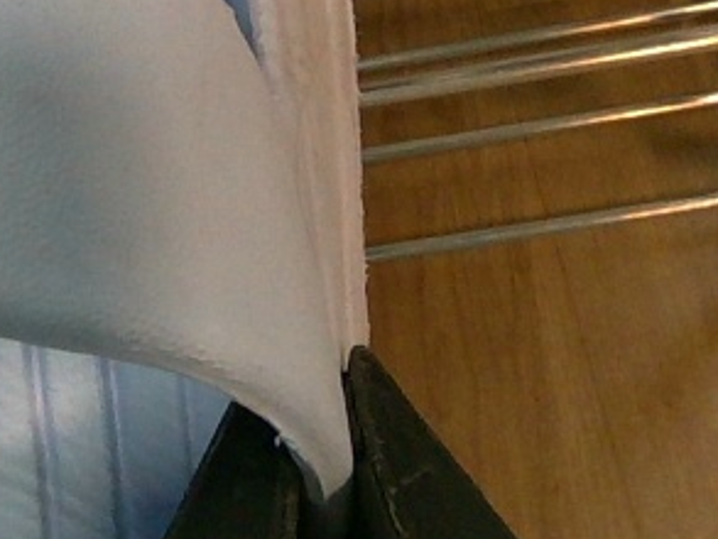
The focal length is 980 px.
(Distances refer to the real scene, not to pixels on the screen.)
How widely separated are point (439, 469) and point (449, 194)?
0.52 meters

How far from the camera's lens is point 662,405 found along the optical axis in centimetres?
54.7

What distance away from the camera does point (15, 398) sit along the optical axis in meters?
0.13

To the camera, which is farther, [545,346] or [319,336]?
[545,346]

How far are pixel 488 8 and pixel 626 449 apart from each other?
0.28 metres

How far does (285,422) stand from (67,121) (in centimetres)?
3.1

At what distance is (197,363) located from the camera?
7.2 cm

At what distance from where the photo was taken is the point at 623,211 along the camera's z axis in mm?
575

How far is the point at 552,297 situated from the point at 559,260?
23mm

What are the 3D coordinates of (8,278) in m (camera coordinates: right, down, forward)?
(-0.023, 0.001, 0.061)

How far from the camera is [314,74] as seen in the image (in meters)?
0.11

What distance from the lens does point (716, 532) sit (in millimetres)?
523

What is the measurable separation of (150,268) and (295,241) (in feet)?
0.06

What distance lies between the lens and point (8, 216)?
0.06 meters

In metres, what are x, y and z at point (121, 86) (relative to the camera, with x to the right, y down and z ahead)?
(-0.017, -0.013, 0.068)

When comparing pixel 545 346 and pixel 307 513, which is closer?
pixel 307 513

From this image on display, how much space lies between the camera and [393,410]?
0.09 metres

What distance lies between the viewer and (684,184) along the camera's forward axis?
591 millimetres

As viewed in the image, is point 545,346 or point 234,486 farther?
point 545,346

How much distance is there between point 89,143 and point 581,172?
0.55 m

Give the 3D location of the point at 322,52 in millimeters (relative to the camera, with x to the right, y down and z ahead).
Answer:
(-4, -25, 110)
